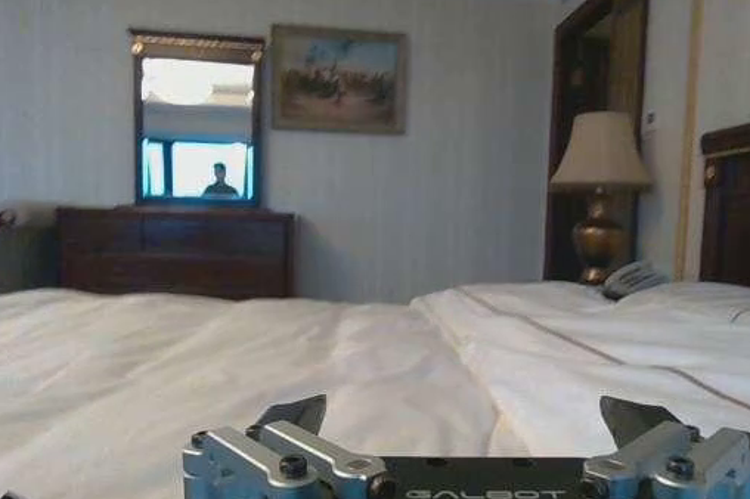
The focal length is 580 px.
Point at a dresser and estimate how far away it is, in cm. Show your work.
Position in the image: (232, 254)
Endpoints: (60, 251), (292, 254)
Span in pixels = √((292 − 60)² + (254 − 251)²) = 232 px
Real span ≈ 113.0 cm
Depth = focal length × real span / span in pixels = 580 × 113.0 / 232 = 282.5 cm
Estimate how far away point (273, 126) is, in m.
3.412
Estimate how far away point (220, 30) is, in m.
3.317
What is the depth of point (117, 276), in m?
2.903
